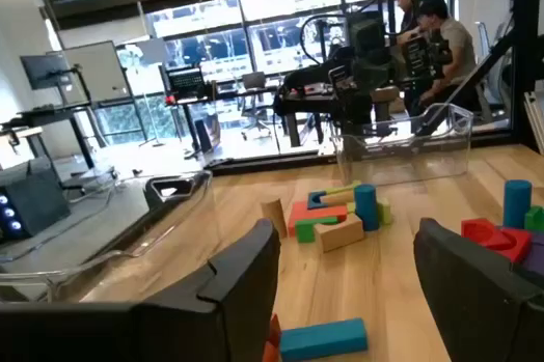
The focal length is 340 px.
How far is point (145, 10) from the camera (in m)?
3.226
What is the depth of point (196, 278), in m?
0.067
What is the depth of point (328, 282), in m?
0.353
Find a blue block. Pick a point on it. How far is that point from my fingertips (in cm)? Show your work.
Where the fingertips would meet: at (345, 237), depth ≈ 11.0 cm
Blue block: at (317, 341), depth ≈ 27.6 cm
Ahead = object depth - fingertip depth = 27.6 - 11.0 = 16.6 cm
Right of the fingertips ≈ -0.8 cm
Down from the fingertips ≈ 11.5 cm
Total distance = sqrt(ahead^2 + right^2 + down^2) = sqrt(16.6^2 + (-0.8)^2 + 11.5^2) = 20.2 cm
